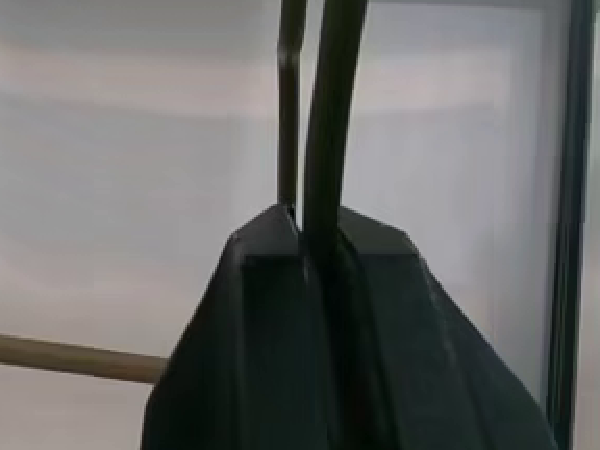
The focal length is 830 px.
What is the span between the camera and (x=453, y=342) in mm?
72

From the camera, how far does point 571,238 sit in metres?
1.057

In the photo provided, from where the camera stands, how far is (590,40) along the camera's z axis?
3.504ft

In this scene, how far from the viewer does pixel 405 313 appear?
0.237ft

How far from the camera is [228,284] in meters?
0.076

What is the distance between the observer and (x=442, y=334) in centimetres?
7.2

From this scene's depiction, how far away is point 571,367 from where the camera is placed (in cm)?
105.2

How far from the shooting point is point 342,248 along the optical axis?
7.9 cm
